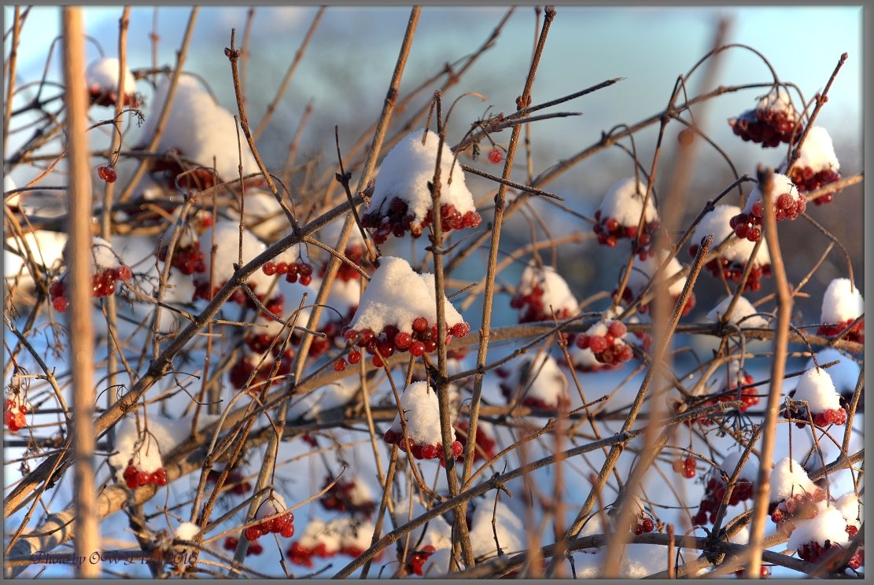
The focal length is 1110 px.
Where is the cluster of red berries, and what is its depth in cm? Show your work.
Location: (396, 341)
Opposite edges: (333, 362), (469, 329)
Size in the image = √((469 - 333)² + (362 - 329)²) = 140 px
Physical size ≈ 8.6 cm
Distance = focal length · physical size / size in the image = 1110 · 8.6 / 140 = 68.2 cm
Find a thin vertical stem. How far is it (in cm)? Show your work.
Location: (79, 291)
Opposite edges: (74, 7), (87, 575)
Size in the image = √((87 - 74)² + (575 - 7)²) = 568 px
Physical size ≈ 26.0 cm
Distance = focal length · physical size / size in the image = 1110 · 26.0 / 568 = 50.8 cm
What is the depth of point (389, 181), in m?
0.68
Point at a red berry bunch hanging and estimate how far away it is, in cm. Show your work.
Location: (627, 216)
Opposite edges: (615, 182), (642, 259)
Size in the image = √((642 - 615)² + (259 - 182)²) = 82 px
Physical size ≈ 7.5 cm
Distance = focal length · physical size / size in the image = 1110 · 7.5 / 82 = 101.5 cm
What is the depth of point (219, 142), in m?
1.18
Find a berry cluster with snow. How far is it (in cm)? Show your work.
Location: (415, 192)
Opposite edges: (365, 227), (457, 164)
Size in the image = √((457 - 365)² + (227 - 164)²) = 112 px
Physical size ≈ 6.7 cm
Distance = focal length · physical size / size in the image = 1110 · 6.7 / 112 = 66.4 cm
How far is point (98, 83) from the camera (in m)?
1.10
